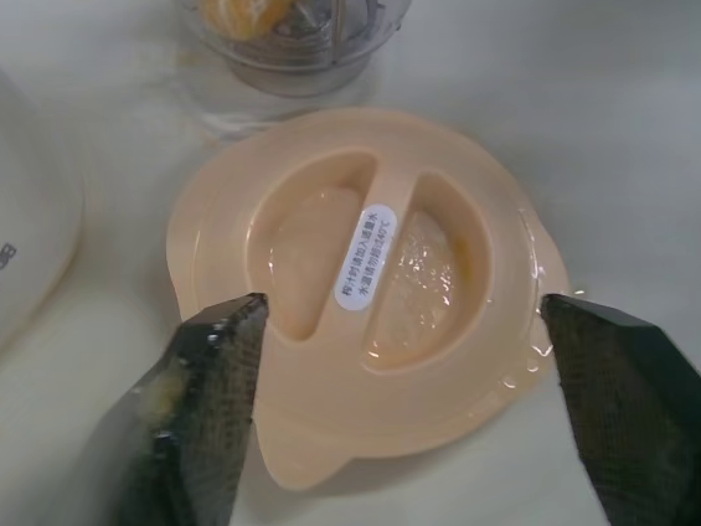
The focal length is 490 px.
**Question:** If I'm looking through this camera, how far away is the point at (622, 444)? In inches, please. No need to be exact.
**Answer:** Around 3in.

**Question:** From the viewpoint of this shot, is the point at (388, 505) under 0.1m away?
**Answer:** Nope.

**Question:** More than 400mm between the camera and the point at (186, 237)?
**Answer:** Nope.

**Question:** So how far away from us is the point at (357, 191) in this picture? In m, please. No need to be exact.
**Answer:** Around 0.18m.

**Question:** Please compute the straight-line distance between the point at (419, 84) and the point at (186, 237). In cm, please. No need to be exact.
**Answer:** Around 13cm.

